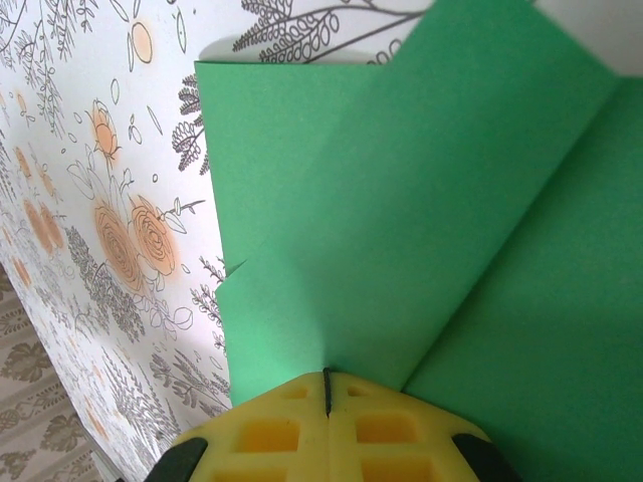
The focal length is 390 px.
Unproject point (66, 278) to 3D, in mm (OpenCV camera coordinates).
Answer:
(-176, 26, 266)

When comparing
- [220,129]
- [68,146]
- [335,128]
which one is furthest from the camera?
[68,146]

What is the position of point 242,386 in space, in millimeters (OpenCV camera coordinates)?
(-25, 45, 121)

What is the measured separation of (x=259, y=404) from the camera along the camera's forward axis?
0.241ft

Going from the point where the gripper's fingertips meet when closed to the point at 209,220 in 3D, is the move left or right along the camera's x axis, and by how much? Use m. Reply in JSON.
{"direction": "left", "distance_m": 0.032}

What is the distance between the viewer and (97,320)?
0.25m

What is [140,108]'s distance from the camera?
0.355 ft

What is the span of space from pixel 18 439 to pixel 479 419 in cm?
80.3

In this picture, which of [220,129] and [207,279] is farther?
[207,279]

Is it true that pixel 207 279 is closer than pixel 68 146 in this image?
Yes

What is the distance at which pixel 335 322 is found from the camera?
8.2 cm

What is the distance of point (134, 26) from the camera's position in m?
0.10

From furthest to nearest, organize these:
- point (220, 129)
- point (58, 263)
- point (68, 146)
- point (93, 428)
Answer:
point (93, 428)
point (58, 263)
point (68, 146)
point (220, 129)

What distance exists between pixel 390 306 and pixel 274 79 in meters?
0.04

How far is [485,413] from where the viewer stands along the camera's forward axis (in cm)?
6.7

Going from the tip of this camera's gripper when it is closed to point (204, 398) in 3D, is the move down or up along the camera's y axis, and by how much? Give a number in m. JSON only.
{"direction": "down", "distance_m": 0.030}

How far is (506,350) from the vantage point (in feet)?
0.20

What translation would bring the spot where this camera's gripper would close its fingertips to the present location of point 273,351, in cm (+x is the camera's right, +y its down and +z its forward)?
(-1.4, -0.7, 0.9)

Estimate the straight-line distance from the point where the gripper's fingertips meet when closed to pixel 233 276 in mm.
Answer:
37

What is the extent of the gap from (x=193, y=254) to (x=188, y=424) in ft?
0.39

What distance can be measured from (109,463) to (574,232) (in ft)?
2.26

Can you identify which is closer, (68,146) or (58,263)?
(68,146)

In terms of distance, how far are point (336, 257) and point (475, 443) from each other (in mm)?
38

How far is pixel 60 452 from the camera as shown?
65.6 cm

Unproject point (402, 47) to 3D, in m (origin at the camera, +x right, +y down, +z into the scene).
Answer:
(0.011, -0.026, 0.053)

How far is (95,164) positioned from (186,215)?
62mm

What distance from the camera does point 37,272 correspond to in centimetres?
34.3
